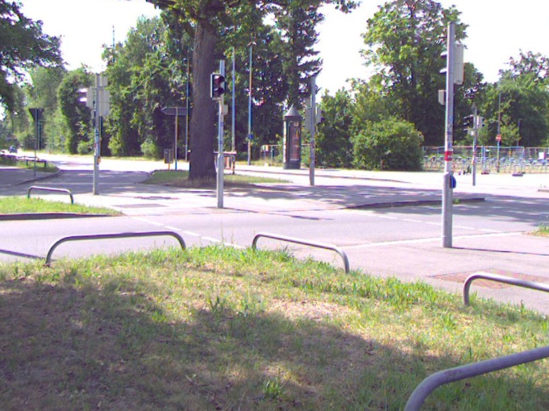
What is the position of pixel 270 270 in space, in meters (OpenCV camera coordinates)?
(-0.06, 0.68, 7.47)

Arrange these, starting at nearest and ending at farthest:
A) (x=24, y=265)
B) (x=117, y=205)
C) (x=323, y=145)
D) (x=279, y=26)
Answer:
(x=24, y=265) → (x=117, y=205) → (x=323, y=145) → (x=279, y=26)

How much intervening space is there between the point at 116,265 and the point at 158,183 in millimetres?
15609

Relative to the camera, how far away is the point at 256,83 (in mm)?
75843

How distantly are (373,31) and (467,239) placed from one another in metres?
72.1

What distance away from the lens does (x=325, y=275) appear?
292 inches

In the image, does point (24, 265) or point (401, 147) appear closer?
point (24, 265)

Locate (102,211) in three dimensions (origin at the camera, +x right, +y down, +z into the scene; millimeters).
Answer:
(-3528, 124, 13543)

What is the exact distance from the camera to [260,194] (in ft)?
62.4

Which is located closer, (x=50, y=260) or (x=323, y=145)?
(x=50, y=260)

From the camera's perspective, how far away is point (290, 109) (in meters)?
57.7

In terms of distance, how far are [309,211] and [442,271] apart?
7207 millimetres

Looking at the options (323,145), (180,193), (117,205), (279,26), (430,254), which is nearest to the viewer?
(430,254)

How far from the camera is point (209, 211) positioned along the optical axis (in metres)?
14.7

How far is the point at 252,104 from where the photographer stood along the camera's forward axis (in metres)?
75.4

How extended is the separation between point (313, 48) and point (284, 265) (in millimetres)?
64562

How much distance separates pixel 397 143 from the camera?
56.2m

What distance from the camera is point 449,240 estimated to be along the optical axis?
36.8 feet

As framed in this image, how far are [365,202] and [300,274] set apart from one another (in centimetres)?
1100

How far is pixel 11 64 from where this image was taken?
3328 centimetres

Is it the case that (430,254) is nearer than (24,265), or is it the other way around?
(24,265)

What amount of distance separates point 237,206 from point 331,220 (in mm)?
3088

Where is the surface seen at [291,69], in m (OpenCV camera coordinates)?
(1.68, -13.62, 69.72)
